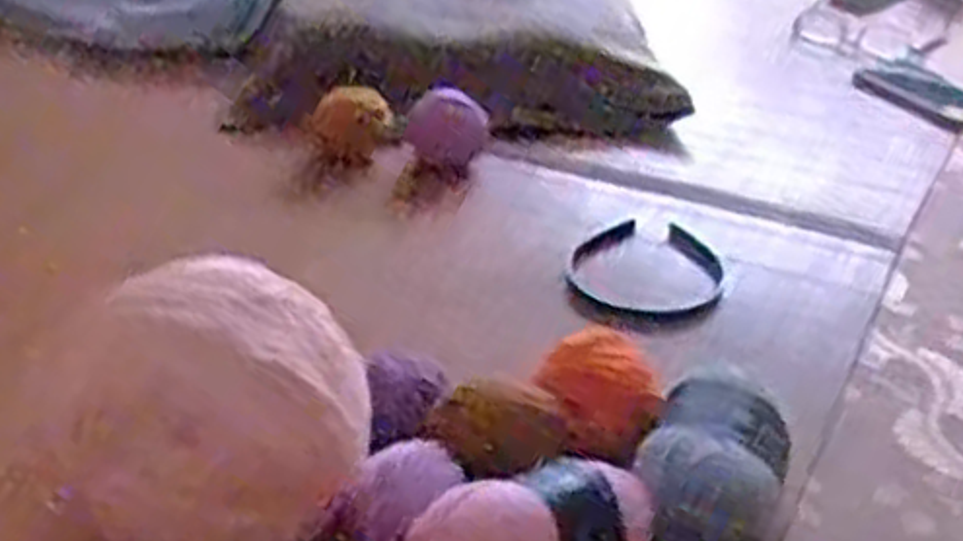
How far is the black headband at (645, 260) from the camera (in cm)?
95.5
